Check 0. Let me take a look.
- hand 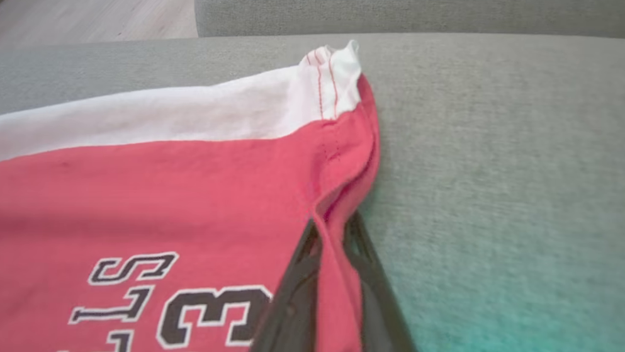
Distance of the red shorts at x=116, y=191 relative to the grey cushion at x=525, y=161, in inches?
6.0
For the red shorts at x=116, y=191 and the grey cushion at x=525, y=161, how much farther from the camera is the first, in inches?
1.0
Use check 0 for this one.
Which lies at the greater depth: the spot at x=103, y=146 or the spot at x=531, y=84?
spot at x=103, y=146
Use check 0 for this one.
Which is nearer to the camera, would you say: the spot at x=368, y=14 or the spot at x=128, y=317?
spot at x=128, y=317
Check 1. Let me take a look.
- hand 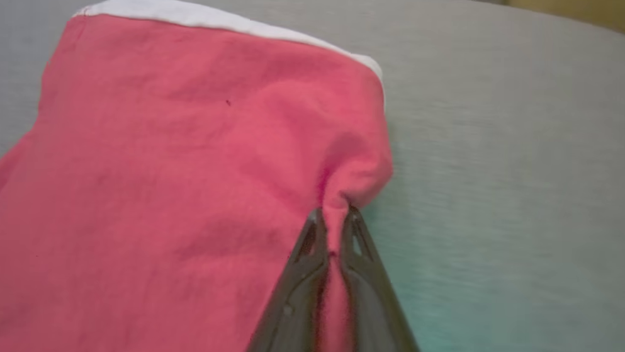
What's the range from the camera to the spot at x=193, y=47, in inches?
7.1
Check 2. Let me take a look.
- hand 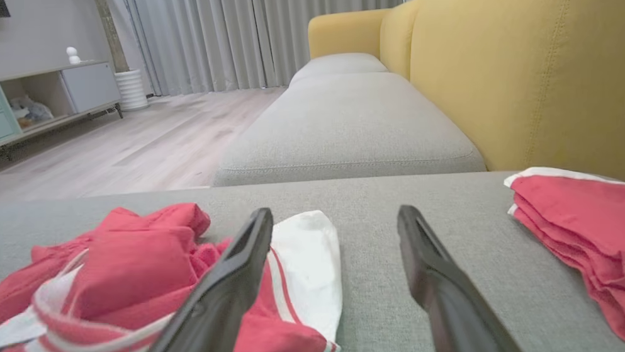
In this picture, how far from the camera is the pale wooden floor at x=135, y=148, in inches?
78.6
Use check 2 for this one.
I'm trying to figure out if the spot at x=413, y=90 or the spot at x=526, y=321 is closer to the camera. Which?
spot at x=526, y=321
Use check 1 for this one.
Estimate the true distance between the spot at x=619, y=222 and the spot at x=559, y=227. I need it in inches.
1.5
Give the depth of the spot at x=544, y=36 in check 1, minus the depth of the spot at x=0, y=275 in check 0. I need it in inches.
4.8
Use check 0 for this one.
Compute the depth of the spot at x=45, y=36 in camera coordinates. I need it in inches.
48.1
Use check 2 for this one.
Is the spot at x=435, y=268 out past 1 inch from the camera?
yes
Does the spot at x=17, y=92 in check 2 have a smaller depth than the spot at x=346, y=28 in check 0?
no
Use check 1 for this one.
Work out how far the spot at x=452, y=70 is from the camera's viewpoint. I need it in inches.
8.1
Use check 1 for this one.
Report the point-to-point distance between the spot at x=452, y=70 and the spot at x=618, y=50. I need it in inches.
6.0
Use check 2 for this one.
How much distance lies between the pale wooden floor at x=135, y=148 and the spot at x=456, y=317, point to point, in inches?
88.5
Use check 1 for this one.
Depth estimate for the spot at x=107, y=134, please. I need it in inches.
6.2
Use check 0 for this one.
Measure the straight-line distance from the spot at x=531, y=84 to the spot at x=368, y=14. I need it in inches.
7.9
